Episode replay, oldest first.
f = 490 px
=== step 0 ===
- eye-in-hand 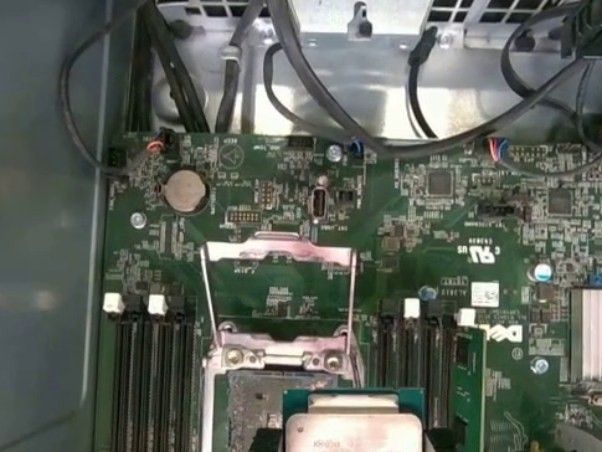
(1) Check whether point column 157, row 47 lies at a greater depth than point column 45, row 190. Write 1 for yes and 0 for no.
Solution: 1
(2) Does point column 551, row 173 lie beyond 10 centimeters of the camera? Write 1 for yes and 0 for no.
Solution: 1
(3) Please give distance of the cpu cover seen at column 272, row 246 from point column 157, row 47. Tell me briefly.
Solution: It's about 12.0 centimeters.
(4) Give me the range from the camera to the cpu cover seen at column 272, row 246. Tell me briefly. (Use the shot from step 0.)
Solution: Roughly 23.7 centimeters from the viewpoint.
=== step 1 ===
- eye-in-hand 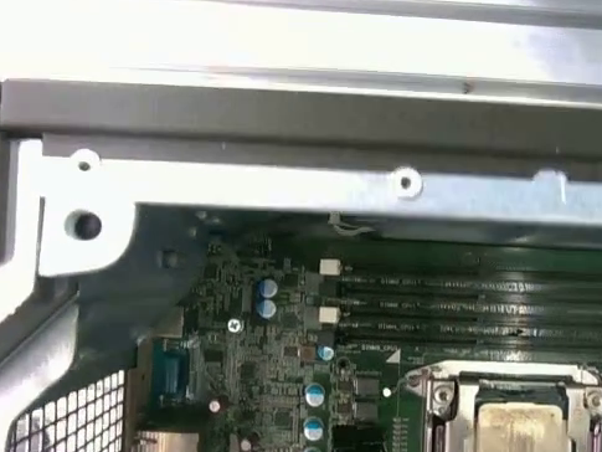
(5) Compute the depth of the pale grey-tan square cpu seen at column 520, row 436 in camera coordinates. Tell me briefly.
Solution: Maybe 20.5 centimeters.
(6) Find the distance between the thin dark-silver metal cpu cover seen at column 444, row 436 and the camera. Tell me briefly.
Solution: Approximately 20.9 centimeters.
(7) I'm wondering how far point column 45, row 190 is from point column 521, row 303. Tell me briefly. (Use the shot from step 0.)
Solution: Roughly 21.4 centimeters in a straight line.
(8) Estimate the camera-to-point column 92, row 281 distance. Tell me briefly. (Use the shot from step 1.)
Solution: Approximately 9.6 centimeters.
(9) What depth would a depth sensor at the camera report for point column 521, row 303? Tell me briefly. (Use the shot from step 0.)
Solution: Close to 22.7 centimeters.
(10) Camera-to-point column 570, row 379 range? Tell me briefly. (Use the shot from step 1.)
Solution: Its depth is about 21.2 centimeters.
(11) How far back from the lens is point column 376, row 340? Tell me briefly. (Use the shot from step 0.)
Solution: 22.9 centimeters.
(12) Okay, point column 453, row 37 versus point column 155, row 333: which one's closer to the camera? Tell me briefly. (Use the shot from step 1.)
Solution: It looks like point column 155, row 333 is nearer.
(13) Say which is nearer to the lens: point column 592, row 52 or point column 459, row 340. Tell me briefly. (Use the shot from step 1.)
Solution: Going with point column 459, row 340.
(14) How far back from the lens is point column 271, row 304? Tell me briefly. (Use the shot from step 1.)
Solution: About 21.4 centimeters.
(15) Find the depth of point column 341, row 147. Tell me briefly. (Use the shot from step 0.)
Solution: 24.3 centimeters.
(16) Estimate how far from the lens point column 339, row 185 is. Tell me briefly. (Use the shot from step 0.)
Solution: 24.1 centimeters from the camera.
